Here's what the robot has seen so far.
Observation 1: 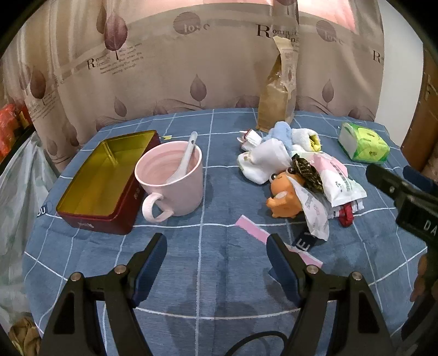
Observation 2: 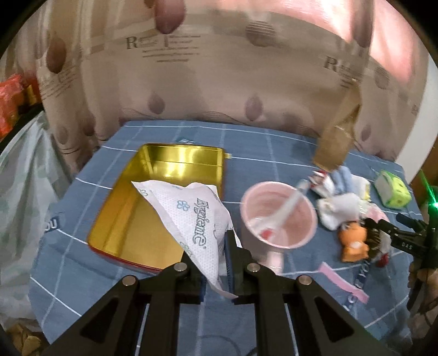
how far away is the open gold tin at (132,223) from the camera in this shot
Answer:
approx. 251 mm
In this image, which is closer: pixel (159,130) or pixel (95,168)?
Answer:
pixel (95,168)
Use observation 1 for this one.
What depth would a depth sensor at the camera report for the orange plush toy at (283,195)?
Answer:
approx. 212 mm
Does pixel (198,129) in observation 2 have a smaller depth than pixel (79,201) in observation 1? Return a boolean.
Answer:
false
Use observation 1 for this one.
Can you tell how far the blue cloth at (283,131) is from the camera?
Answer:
approx. 281 mm
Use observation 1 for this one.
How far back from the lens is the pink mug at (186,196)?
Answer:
approx. 220 mm
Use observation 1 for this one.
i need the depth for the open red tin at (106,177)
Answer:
approx. 331 mm
